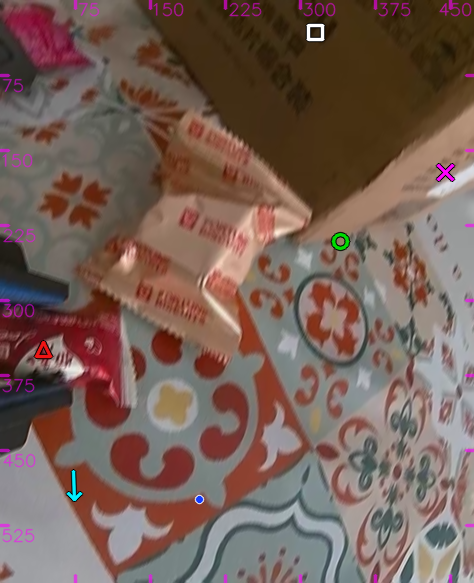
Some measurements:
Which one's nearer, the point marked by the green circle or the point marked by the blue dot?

The point marked by the blue dot.

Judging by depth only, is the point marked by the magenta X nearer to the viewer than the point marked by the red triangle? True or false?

False.

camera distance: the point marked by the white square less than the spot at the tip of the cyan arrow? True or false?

False.

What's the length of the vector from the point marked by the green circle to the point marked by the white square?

About 12.0 cm.

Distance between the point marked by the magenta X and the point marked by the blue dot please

About 18.4 cm.

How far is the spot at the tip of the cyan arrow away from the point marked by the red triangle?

About 5.4 cm.

